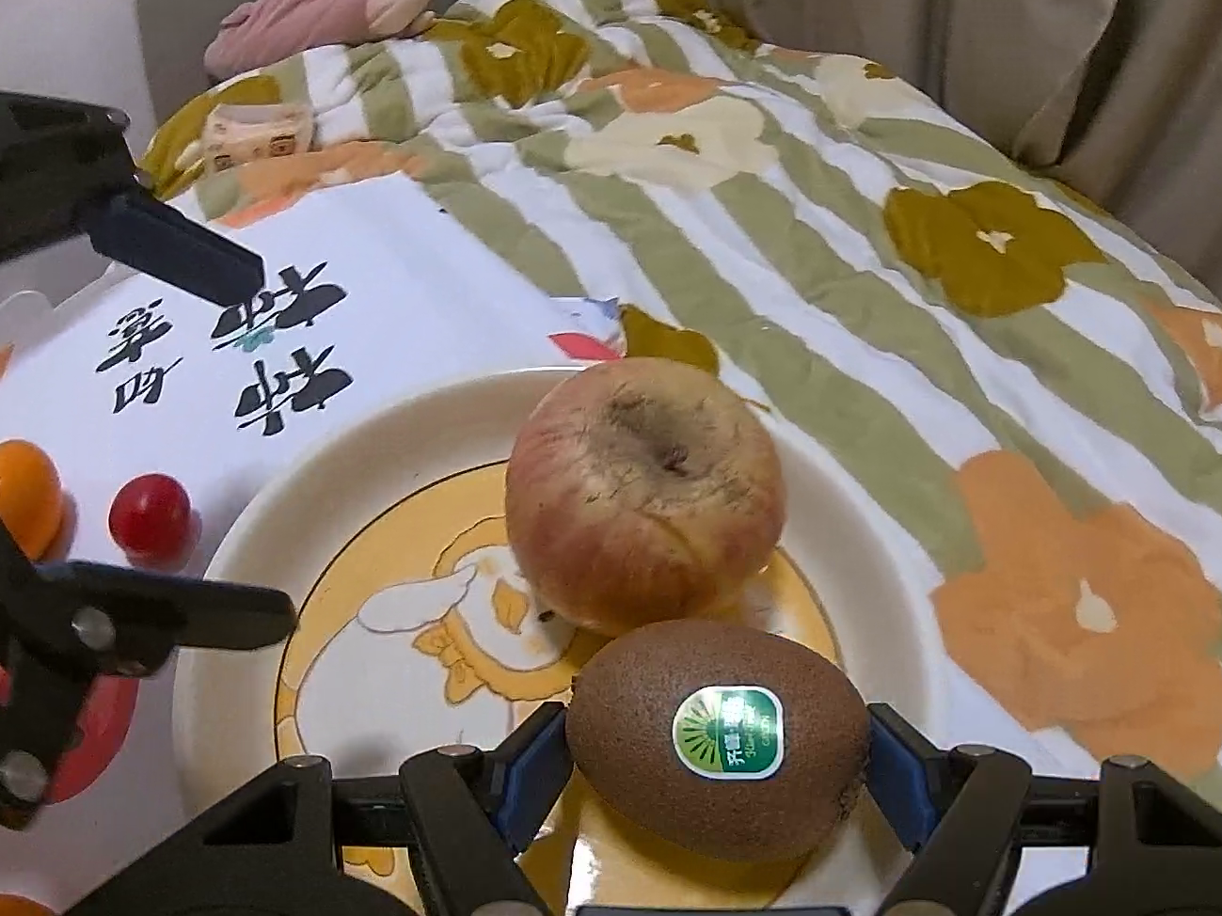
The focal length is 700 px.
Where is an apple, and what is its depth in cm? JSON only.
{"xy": [644, 495], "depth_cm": 15.1}
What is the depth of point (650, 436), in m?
0.159
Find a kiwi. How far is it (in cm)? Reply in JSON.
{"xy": [720, 739], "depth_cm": 11.5}
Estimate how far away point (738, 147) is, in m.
0.763
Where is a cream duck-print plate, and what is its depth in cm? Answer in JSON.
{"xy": [259, 537], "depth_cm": 17.0}
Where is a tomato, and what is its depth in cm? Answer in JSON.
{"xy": [148, 515], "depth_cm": 18.0}
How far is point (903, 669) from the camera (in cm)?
17.4
